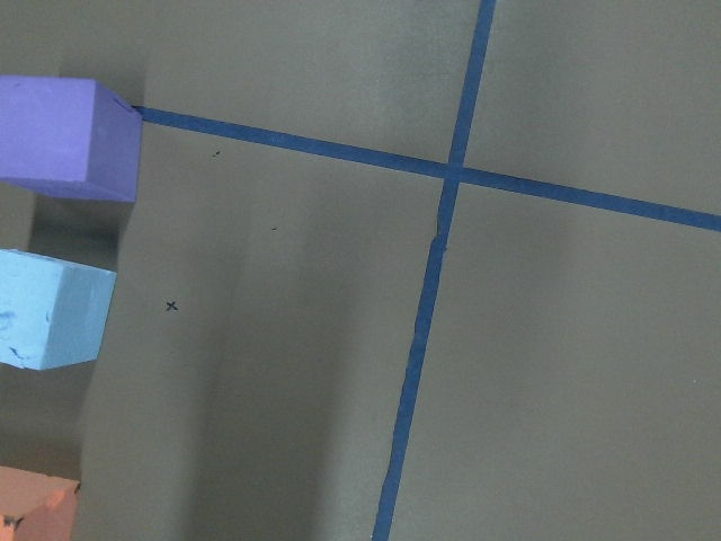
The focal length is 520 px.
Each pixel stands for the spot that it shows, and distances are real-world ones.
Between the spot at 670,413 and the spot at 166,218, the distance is 35cm.
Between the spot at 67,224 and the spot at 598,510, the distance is 40cm.
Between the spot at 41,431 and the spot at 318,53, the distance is 31cm.
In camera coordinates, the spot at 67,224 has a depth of 35cm.
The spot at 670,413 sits 33cm from the camera.
